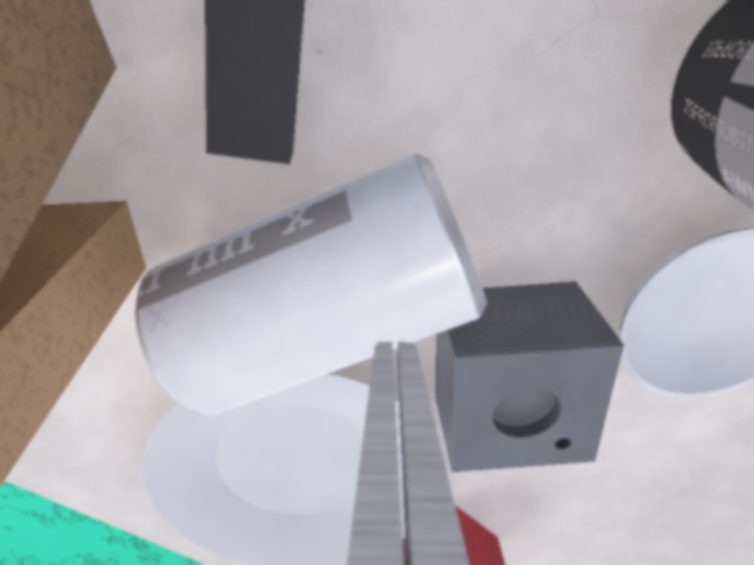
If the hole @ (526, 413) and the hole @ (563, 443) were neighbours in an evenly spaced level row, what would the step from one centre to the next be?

1.1 inches

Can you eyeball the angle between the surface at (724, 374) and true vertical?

29 degrees

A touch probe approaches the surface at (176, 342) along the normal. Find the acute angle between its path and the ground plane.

61 degrees

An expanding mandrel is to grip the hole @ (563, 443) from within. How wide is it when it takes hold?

0.3 inches

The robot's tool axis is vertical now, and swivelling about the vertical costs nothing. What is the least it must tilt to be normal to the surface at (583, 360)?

0 degrees

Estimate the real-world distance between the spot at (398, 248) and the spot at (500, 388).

3.4 inches

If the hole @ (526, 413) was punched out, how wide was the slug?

1.2 inches

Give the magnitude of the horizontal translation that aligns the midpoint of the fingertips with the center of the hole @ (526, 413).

4.7 inches

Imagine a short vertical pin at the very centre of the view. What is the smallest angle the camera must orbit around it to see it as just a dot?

31 degrees

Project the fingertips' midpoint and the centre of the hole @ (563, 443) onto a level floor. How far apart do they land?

5.8 inches

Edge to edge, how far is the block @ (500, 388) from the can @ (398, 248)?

0.4 inches

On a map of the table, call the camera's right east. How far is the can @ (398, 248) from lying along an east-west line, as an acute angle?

23 degrees

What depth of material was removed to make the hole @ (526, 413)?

0.3 inches

